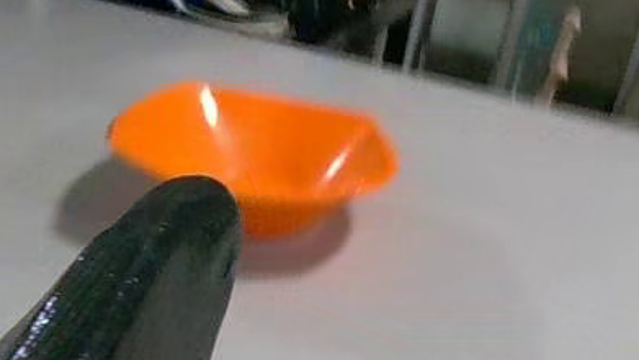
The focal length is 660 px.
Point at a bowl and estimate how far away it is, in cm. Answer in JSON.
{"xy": [249, 153], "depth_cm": 47.4}
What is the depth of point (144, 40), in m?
0.778
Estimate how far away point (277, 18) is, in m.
1.003
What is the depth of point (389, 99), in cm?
75.2
